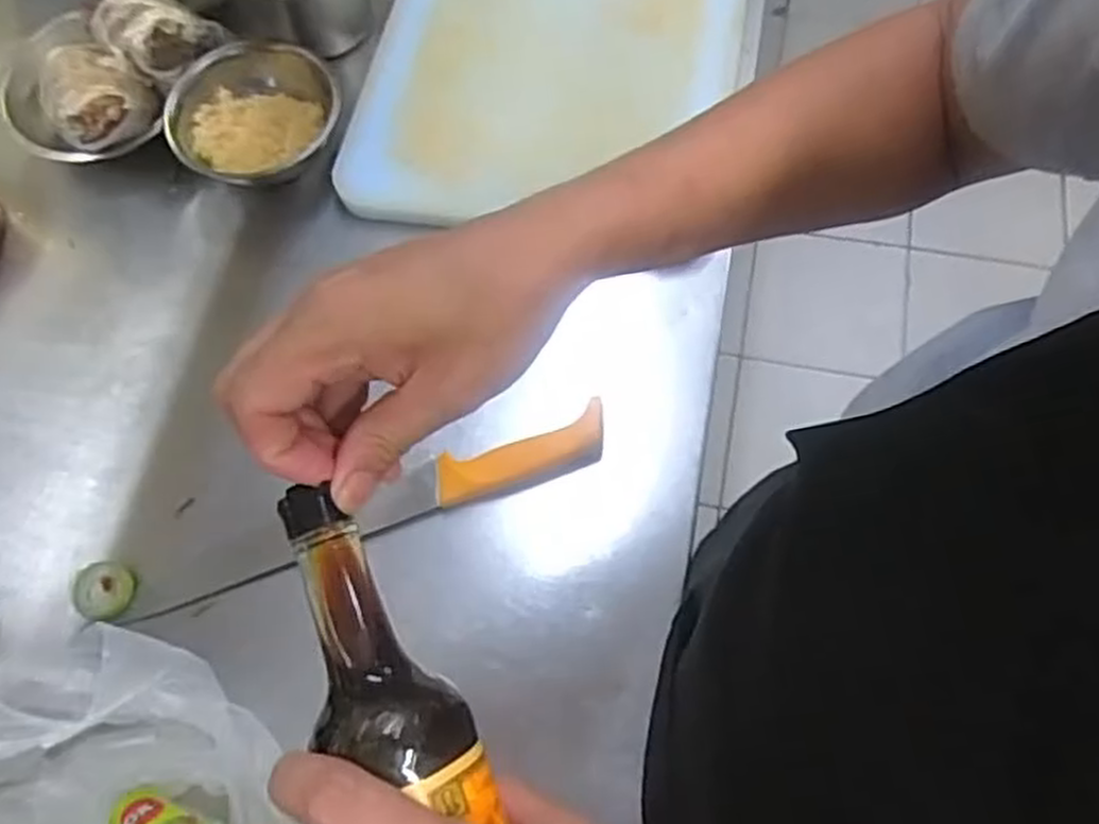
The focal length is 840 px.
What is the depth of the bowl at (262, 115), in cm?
76.8
